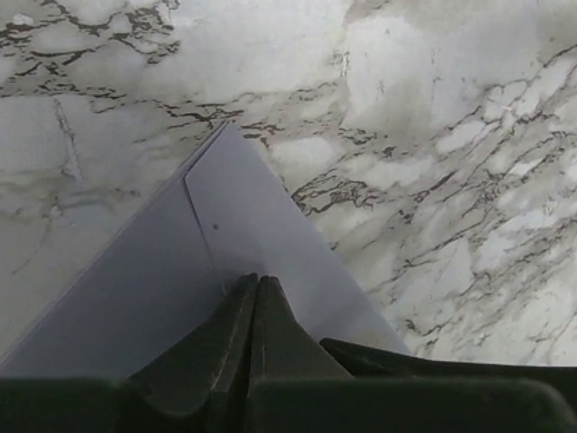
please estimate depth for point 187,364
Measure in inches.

The z-distance from the camera to point 187,364 is 3.4 in.

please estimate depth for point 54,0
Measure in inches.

The z-distance from the camera to point 54,0 is 3.9 in.

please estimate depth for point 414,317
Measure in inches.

The z-distance from the camera to point 414,317 is 8.3 in.

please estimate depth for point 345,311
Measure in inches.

The z-distance from the camera to point 345,311 is 7.2 in.

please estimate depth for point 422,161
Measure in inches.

The z-distance from the camera to point 422,161 is 7.1 in.

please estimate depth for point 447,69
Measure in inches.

The z-distance from the camera to point 447,69 is 6.7 in.

